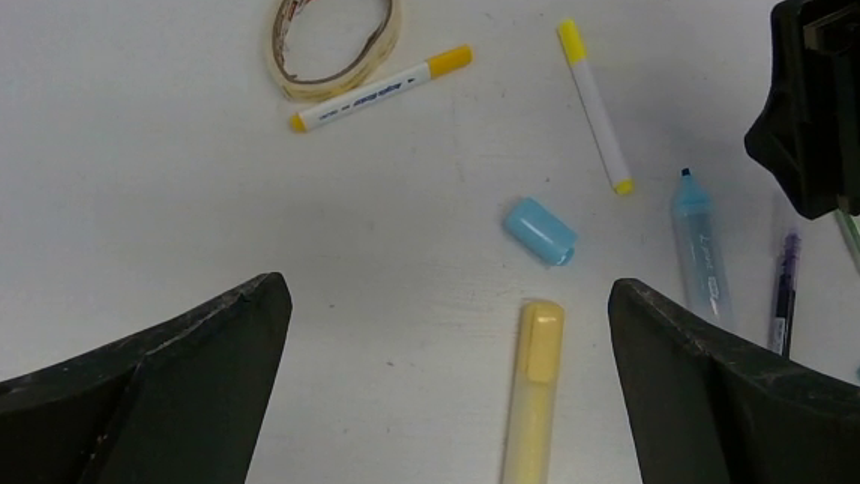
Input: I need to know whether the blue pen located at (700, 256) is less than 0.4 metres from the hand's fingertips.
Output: yes
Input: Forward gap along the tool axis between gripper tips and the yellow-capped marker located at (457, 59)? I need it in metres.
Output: The forward distance from the fingertips along the approach axis to the yellow-capped marker located at (457, 59) is 0.240 metres.
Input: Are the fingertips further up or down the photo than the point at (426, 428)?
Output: In the photo, the fingertips appear further up.
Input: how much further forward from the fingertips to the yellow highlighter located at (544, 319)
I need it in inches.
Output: Ignoring sideways offset, the yellow highlighter located at (544, 319) is ahead of the fingertips along the gripper's axis by 3.5 inches.
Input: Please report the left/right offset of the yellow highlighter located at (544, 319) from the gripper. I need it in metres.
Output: The off-center distance of the yellow highlighter located at (544, 319) from the gripper centerline is 0.048 metres right.
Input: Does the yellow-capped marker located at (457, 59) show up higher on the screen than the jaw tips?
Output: Yes.
